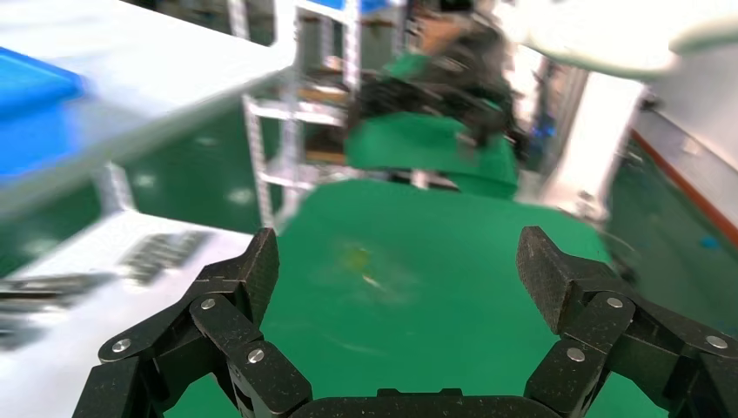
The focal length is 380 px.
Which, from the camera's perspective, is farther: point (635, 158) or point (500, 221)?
point (635, 158)

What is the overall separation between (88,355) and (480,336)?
1.989 ft

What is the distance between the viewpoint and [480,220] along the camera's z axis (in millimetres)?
775

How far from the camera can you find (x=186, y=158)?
3077 mm

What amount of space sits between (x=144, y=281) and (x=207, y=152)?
267.8 centimetres

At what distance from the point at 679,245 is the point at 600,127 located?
1.532m

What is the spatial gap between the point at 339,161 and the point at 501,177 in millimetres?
815

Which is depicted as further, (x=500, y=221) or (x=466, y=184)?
(x=466, y=184)

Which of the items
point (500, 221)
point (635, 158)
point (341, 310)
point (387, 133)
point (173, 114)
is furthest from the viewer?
point (635, 158)

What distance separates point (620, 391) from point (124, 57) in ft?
2.619

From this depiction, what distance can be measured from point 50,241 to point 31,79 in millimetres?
2481

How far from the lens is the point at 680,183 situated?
3.441 metres

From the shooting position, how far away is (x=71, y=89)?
0.920 feet

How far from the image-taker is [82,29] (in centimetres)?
57.8

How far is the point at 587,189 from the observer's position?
1986 millimetres

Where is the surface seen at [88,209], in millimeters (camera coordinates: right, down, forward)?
(-1849, -28, 2464)

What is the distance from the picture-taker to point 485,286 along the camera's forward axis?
24.08 inches

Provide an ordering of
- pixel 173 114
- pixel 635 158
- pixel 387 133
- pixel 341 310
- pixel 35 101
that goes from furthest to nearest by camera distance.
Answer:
pixel 635 158 → pixel 387 133 → pixel 341 310 → pixel 173 114 → pixel 35 101

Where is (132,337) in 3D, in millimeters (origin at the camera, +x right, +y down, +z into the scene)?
(-60, 31, 95)

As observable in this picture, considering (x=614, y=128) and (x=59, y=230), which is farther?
(x=59, y=230)

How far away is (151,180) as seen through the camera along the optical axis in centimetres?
272.3

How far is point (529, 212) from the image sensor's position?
816 mm

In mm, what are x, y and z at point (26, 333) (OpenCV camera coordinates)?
(-568, 198, 622)
